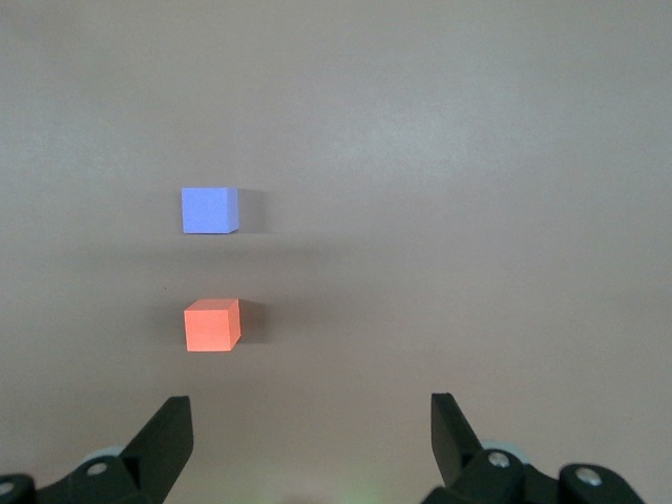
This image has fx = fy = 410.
Compute the depth of the surface at x=259, y=142 in camera coordinates. Give it in centimetres. Leave out the unit.
=> 58.1
Which is at less depth: the orange block at x=211, y=323 or the surface at x=153, y=399?
=> orange block at x=211, y=323
So how far away from us is the purple block at x=209, y=209 in this picture, in centimetres? Leave out the unit.
=> 53.4
Work out how far the surface at x=95, y=265 is from the camera's viewpoint. Give it in centimetres. Leave out the unit.
=> 61.5
